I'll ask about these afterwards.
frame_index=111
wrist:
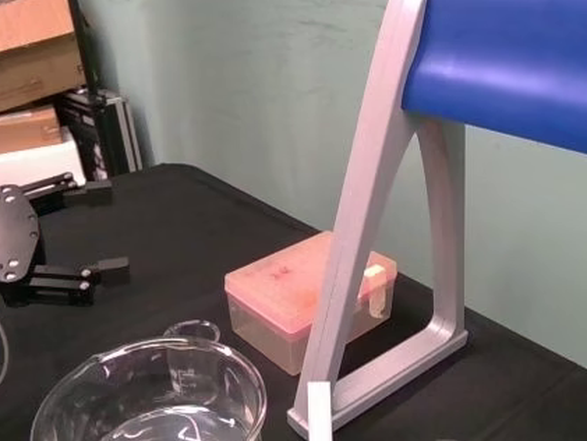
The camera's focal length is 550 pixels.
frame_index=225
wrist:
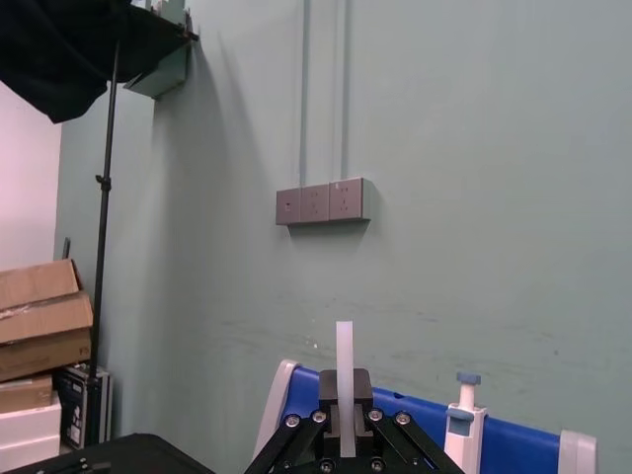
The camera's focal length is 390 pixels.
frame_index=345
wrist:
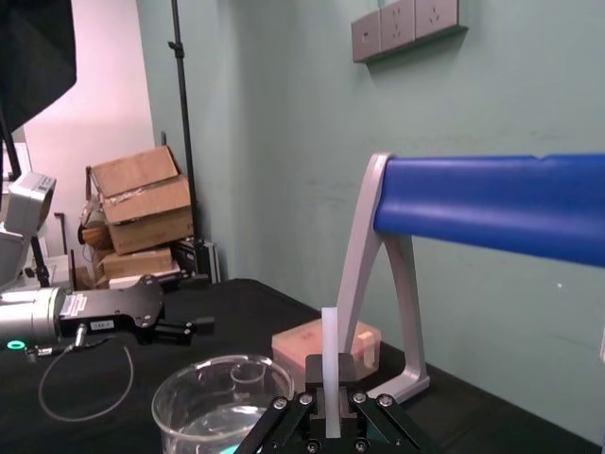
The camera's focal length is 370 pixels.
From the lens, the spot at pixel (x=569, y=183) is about 22.9 cm away.
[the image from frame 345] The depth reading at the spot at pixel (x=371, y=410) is 14.4 cm.
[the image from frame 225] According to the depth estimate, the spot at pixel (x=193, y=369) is 125.0 cm from the camera.
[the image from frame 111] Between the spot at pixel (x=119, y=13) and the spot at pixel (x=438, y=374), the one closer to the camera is the spot at pixel (x=438, y=374).
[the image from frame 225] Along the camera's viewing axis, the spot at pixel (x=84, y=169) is 206.3 cm out.
